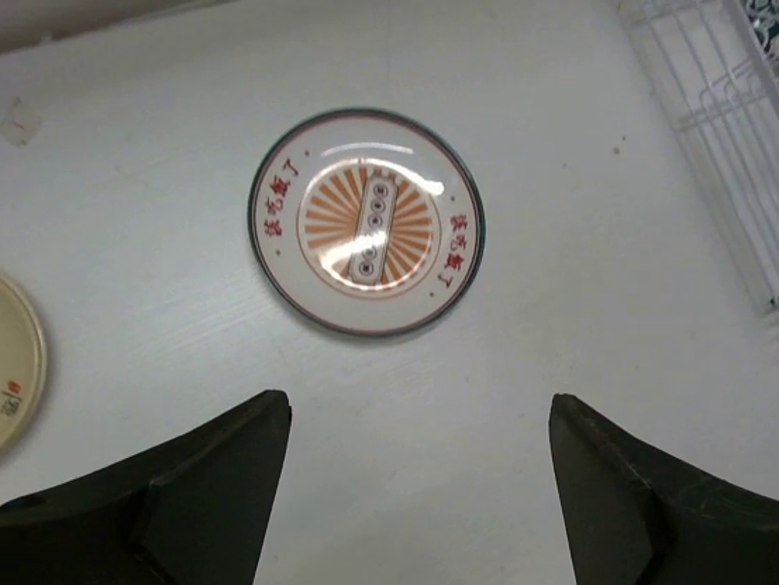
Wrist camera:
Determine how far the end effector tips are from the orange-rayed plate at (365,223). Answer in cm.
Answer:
It measures 30.8 cm.
